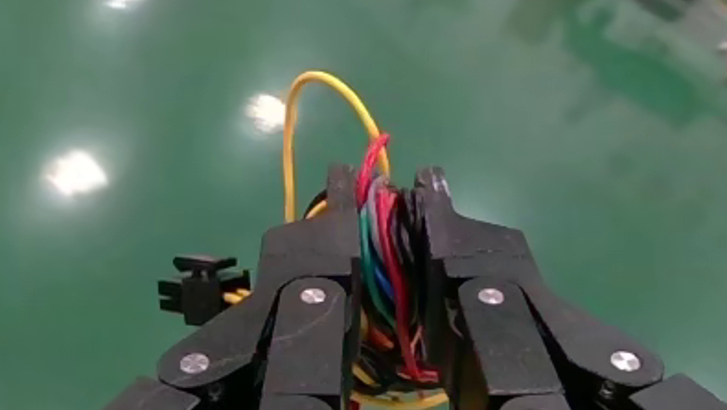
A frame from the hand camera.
Roughly how far is the spot at <558, 30> from the spot at <273, 149> in the actual scene (metres)?
2.58
Is the spot at <30, 100> further back in the scene than the spot at <0, 284>? Write 1 for yes and 0 for no.
1
Which one is closer up, the spot at <400, 15> or the spot at <35, 184>?
spot at <35, 184>
